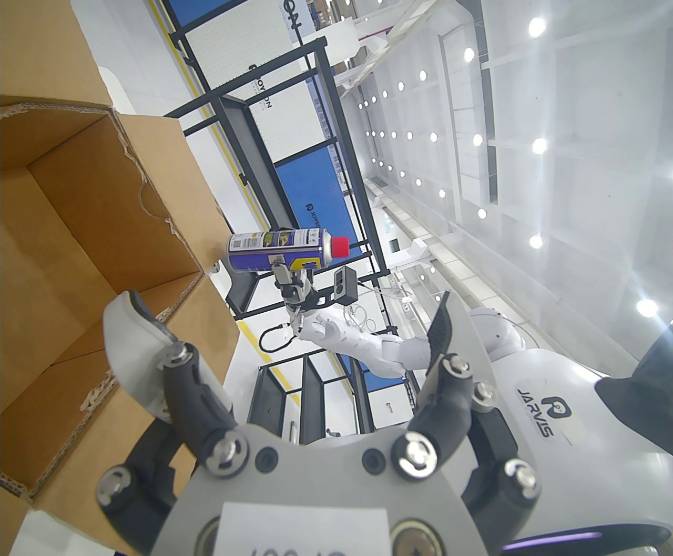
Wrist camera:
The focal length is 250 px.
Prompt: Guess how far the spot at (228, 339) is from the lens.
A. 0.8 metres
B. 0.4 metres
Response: B.

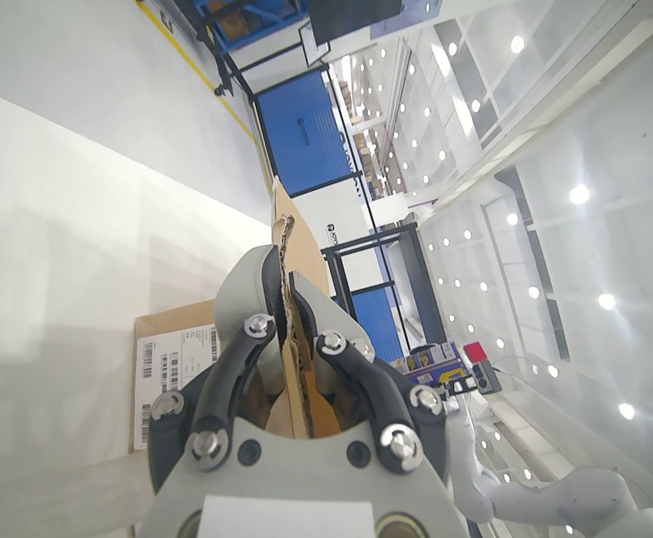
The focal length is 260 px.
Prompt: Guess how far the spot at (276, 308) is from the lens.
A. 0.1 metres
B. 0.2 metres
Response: A.

